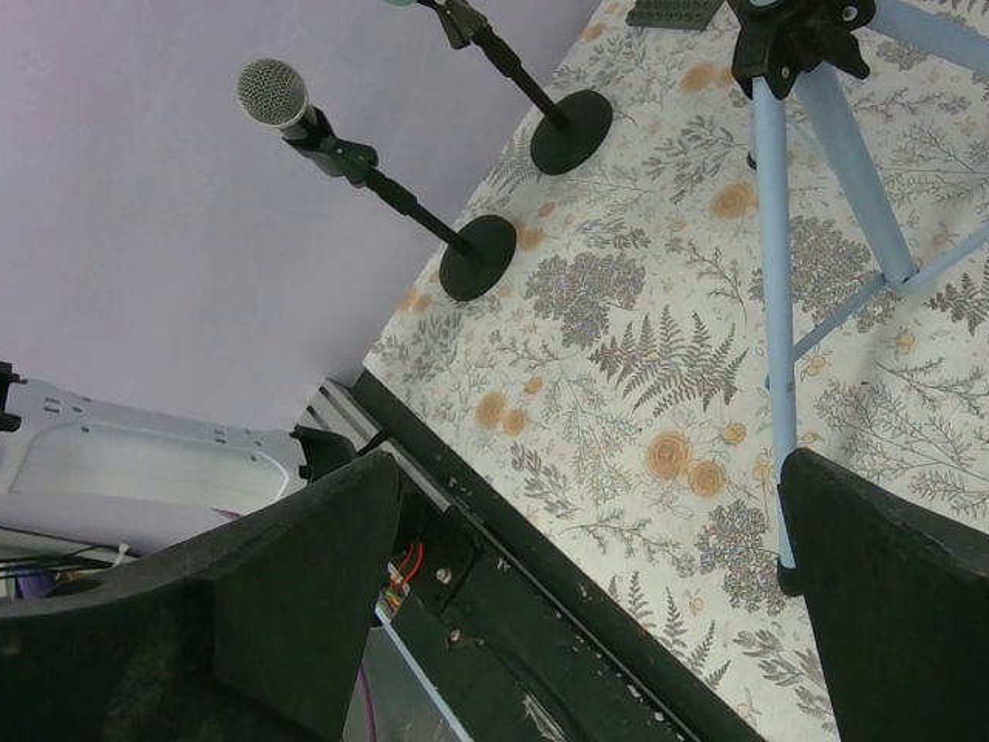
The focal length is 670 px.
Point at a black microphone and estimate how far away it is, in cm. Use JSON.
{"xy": [271, 85], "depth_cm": 51.0}
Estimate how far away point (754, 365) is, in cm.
51.6
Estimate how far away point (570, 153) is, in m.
0.750
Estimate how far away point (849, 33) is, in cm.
26.1
